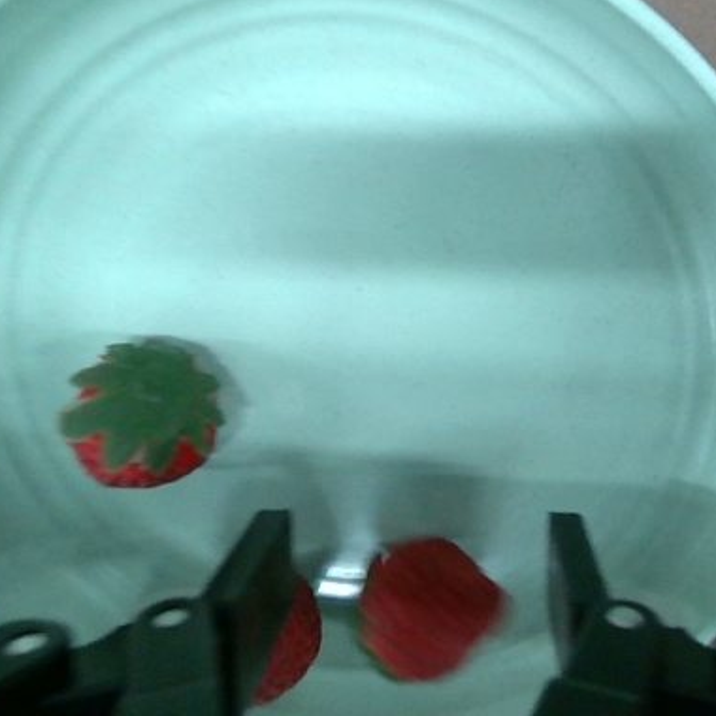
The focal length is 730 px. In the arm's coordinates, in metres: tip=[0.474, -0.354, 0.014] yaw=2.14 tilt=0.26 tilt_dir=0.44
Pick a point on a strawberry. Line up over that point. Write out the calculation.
Strawberry: at (426, 607)
Going straight down, the gripper lands at: (423, 501)
Error right in the image ≈ 0.001 m
Error up in the image ≈ -0.013 m
Image right, in the arm's axes = (cos(yaw), sin(yaw)) = (cos(2.14), sin(2.14)) = (-0.539, 0.842)
Image up, in the arm's axes = (-sin(yaw), cos(yaw)) = (-0.842, -0.539)
Move = error right × image right + error up × image up = 0.001 × (-0.539, 0.842) + (-0.013) × (-0.842, -0.539) = (0.010, 0.008) m
New position = tip + move = (0.474, -0.354) + (0.010, 0.008) = (0.484, -0.346) m
Distance to move = √(0.010² + 0.008²) = 0.013 m
Lined up before moving (within 0.02 m)? 0.013 < 0.02, so yes
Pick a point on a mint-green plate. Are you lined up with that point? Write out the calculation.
Mint-green plate: at (351, 140)
Going straight down, the gripper lands at: (423, 501)
Error right in the image ≈ -0.012 m
Error up in the image ≈ 0.089 m
Image right, in the arm's axes = (cos(yaw), sin(yaw)) = (cos(2.14), sin(2.14)) = (-0.539, 0.842)
Image up, in the arm's axes = (-sin(yaw), cos(yaw)) = (-0.842, -0.539)
Move = error right × image right + error up × image up = -0.012 × (-0.539, 0.842) + 0.089 × (-0.842, -0.539) = (-0.068, -0.058) m
New position = tip + move = (0.474, -0.354) + (-0.068, -0.058) = (0.406, -0.412) m
Distance to move = √((-0.068)² + (-0.058)²) = 0.089 m
Lined up (within 0.02 m)? 0.089 ≥ 0.02, so no
